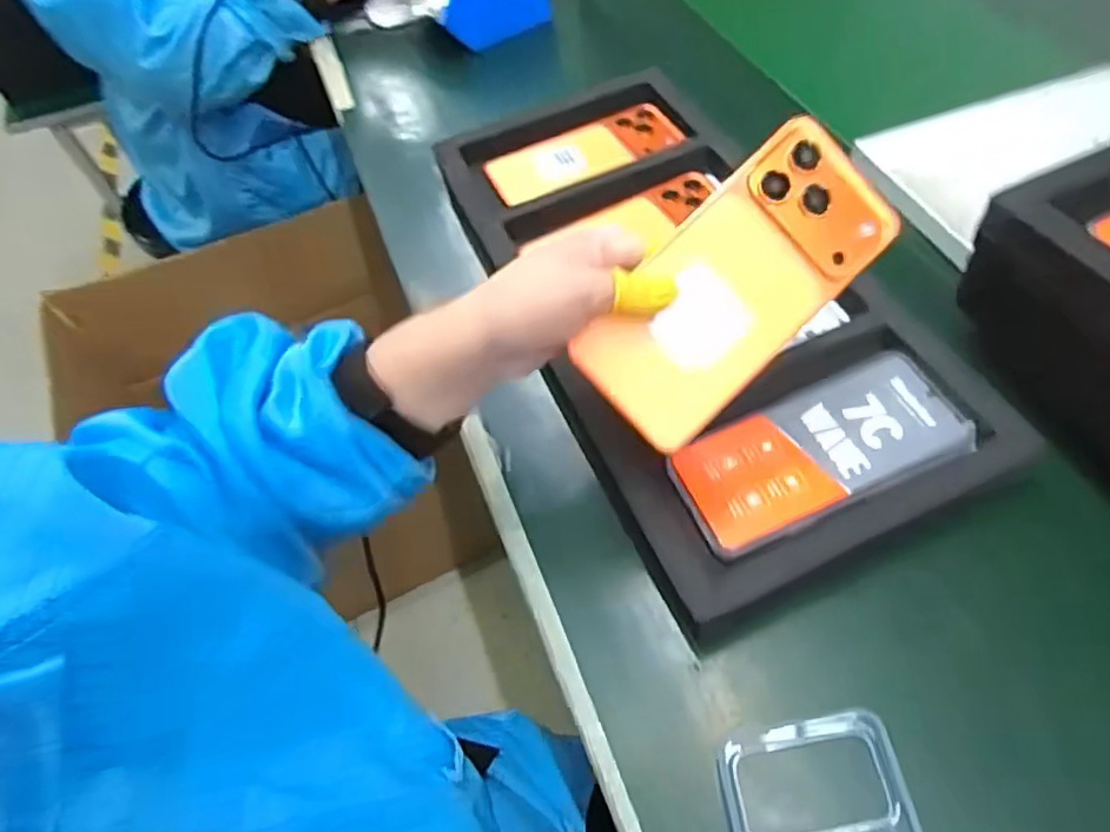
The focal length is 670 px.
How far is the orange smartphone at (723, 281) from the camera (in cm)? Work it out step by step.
Edge pixels: (609, 404), (853, 163)
Actual size parallel to the image plane ≈ 16.7 cm
Size in the image = √((853 - 609)² + (404 - 163)²) = 343 px
Distance = focal length × actual size / size in the image = 670 × 16.7 / 343 = 32.6 cm
